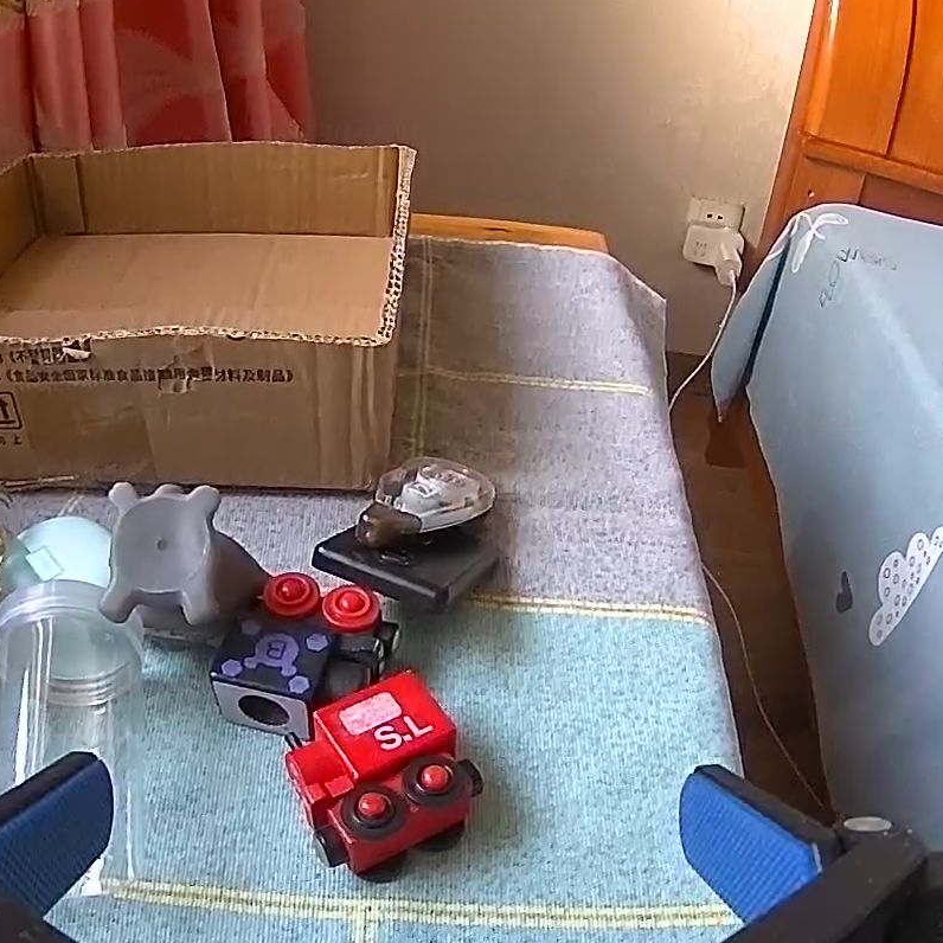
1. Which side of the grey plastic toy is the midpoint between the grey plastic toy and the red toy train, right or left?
Right
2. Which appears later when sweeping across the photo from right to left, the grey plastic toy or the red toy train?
The grey plastic toy
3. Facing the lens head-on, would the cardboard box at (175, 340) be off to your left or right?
Right
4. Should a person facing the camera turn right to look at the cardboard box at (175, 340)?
Yes
